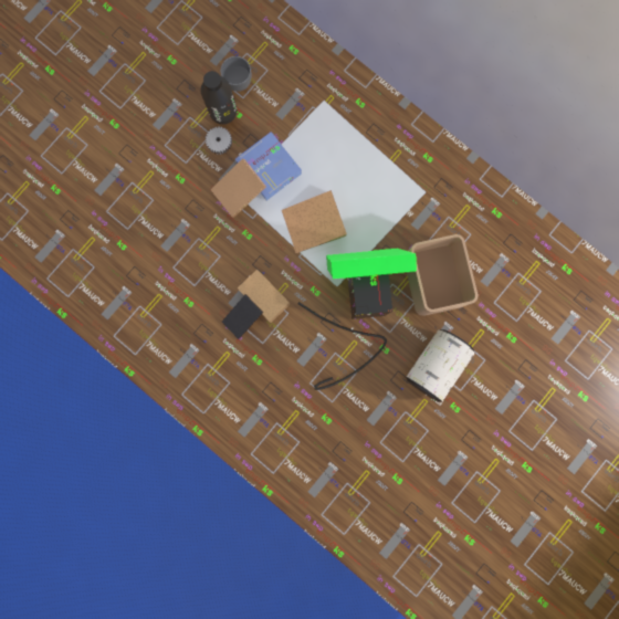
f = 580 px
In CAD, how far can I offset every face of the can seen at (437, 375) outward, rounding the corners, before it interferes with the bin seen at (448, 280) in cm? 3.1
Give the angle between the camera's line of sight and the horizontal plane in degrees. 85
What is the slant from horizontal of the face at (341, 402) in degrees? 0
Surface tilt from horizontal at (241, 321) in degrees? 33
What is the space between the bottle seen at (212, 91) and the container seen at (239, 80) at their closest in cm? 1.4
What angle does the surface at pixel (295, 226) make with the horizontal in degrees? 12
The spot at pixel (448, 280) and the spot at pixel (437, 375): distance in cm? 19.0
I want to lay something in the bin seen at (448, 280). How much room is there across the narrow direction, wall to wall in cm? 8.5
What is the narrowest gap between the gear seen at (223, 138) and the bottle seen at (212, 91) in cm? 1.1
